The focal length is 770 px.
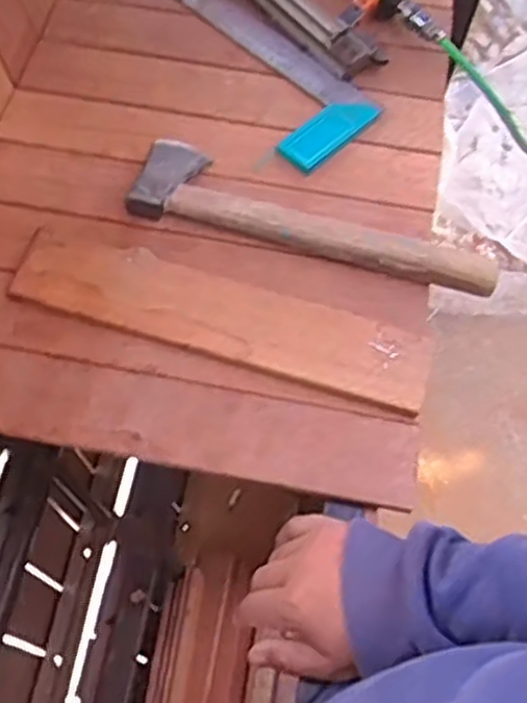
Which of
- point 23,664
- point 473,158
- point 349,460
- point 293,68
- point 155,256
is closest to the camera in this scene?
point 349,460

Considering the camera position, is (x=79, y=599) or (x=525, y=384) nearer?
(x=79, y=599)

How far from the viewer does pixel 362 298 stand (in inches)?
25.15

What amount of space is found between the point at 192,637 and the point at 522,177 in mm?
1237

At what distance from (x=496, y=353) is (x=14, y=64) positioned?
1.131 m

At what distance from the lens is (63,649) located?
101.1cm

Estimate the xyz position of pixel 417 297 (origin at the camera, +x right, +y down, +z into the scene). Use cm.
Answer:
(12.6, -4.5, 63.2)

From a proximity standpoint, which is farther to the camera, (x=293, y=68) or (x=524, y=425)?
(x=524, y=425)

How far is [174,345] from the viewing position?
0.590 meters

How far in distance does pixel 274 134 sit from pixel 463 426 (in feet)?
2.983

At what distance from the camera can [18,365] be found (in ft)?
1.933

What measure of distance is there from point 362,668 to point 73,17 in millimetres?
643

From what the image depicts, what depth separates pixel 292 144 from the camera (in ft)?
2.217

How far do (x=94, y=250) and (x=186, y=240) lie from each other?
0.253 ft

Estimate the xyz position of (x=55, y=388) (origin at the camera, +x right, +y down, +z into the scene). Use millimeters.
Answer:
(-157, 28, 580)

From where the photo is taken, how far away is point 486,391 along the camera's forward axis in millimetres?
1506

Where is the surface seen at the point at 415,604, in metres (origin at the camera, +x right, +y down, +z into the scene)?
(0.091, 0.152, 0.481)

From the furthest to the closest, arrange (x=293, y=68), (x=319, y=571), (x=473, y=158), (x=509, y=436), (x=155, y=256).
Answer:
1. (x=473, y=158)
2. (x=509, y=436)
3. (x=293, y=68)
4. (x=155, y=256)
5. (x=319, y=571)

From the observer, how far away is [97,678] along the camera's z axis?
3.376 ft

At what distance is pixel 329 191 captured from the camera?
666mm

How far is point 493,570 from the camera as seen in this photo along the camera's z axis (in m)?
0.483

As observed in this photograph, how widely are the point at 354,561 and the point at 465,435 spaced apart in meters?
0.987

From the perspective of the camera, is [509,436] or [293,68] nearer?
[293,68]
